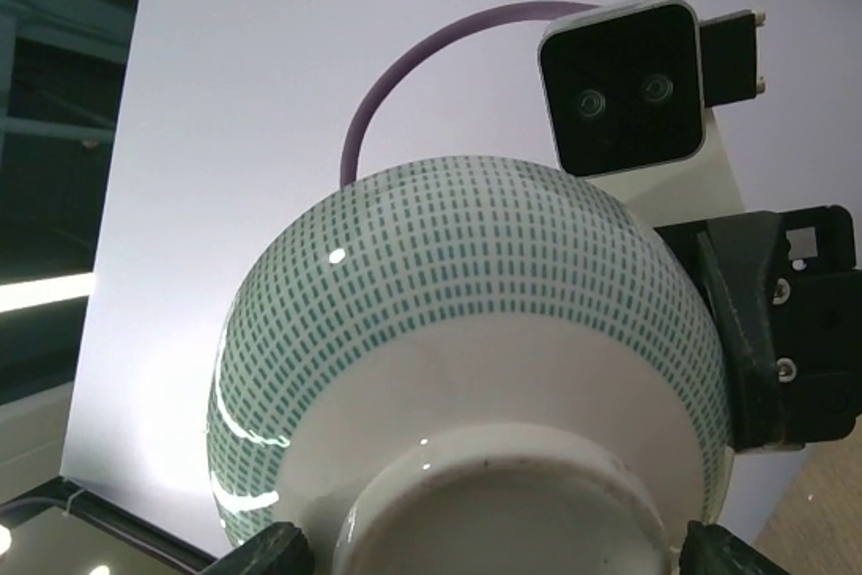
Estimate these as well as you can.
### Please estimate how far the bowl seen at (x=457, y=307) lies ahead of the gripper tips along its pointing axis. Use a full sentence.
Along the gripper's pointing direction, the bowl seen at (x=457, y=307) lies ahead of the fingertips by 0.5in.

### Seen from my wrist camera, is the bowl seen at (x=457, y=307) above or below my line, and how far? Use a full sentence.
Aligning the fingers with the bowl seen at (x=457, y=307), as seen in the wrist camera, takes a vertical move of 1.4in up.

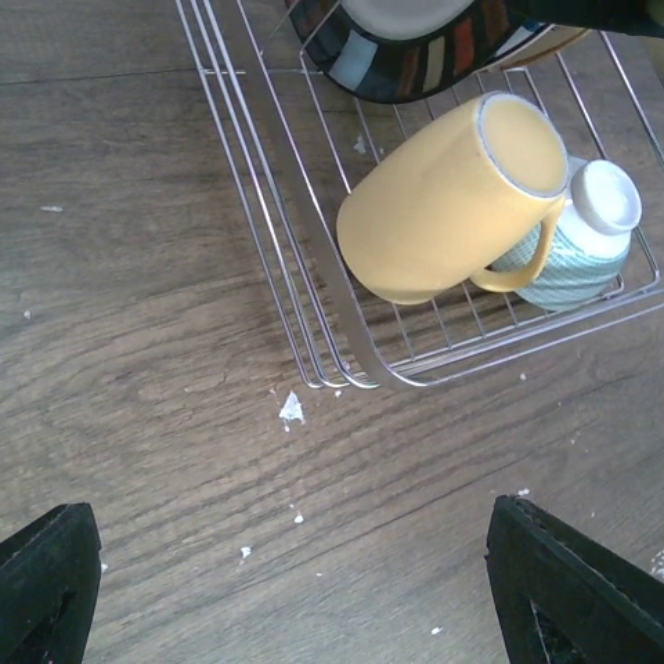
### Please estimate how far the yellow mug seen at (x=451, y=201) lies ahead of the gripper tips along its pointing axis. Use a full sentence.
Along the gripper's pointing direction, the yellow mug seen at (x=451, y=201) lies ahead of the fingertips by 6.9in.

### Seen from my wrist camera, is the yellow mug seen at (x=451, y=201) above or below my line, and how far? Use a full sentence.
Aligning the fingers with the yellow mug seen at (x=451, y=201), as seen in the wrist camera, takes a vertical move of 1.0in up.

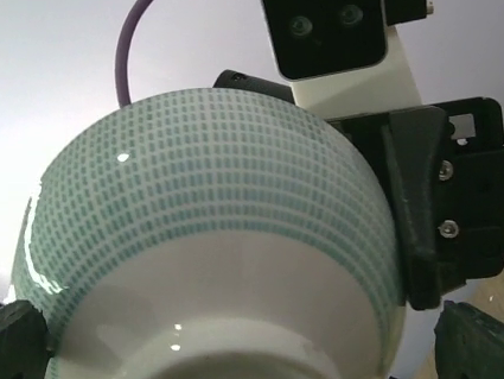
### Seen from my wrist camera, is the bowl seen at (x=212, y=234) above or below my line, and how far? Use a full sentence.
Aligning the fingers with the bowl seen at (x=212, y=234), as seen in the wrist camera, takes a vertical move of 0.9in up.

